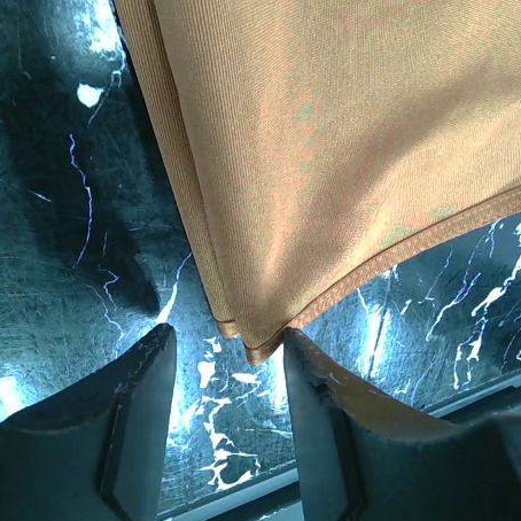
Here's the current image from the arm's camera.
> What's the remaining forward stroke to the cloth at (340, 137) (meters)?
0.041 meters.
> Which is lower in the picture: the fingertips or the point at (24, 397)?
The point at (24, 397).
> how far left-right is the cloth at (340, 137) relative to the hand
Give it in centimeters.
3.3 centimeters to the right.
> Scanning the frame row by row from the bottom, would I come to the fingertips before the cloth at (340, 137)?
Yes.
